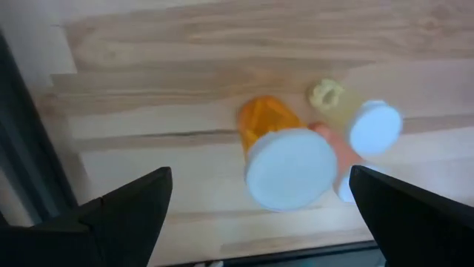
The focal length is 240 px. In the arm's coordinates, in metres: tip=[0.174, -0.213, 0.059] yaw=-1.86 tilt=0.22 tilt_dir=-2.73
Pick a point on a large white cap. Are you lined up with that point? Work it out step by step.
Large white cap: pixel (285, 163)
Where the gripper would land: (261, 177)
Gap right in the picture ≈ 0.011 m
Gap up in the picture ≈ 0.006 m
Picture right, in the arm's axes = (cos(yaw), sin(yaw)) = (cos(-1.86), sin(-1.86)) = (-0.285, -0.958)
Picture up, in the arm's axes = (-sin(yaw), cos(yaw)) = (0.958, -0.285)
Move = gap right × picture right + gap up × picture up = 0.011 × (-0.285, -0.958) + 0.006 × (0.958, -0.285) = (0.003, -0.012) m
Target = tip + move = (0.174, -0.213) + (0.003, -0.012) = (0.177, -0.225) m
Distance to move = √(0.003² + (-0.012)²) = 0.012 m
Lined up (within 0.02 m)? 0.012 < 0.02, so yes
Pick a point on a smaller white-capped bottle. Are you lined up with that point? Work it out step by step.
Smaller white-capped bottle: pixel (373, 130)
Where the gripper would land: (261, 177)
Gap right in the picture ≈ 0.056 m
Gap up in the picture ≈ 0.017 m
Picture right, in the arm's axes = (cos(yaw), sin(yaw)) = (cos(-1.86), sin(-1.86)) = (-0.285, -0.958)
Picture up, in the arm's axes = (-sin(yaw), cos(yaw)) = (0.958, -0.285)
Move = gap right × picture right + gap up × picture up = 0.056 × (-0.285, -0.958) + 0.017 × (0.958, -0.285) = (0.000, -0.058) m
Target = tip + move = (0.174, -0.213) + (0.000, -0.058) = (0.174, -0.271) m
Distance to move = √(0.000² + (-0.058)²) = 0.058 m
Lined up (within 0.02 m)? 0.058 ≥ 0.02, so no
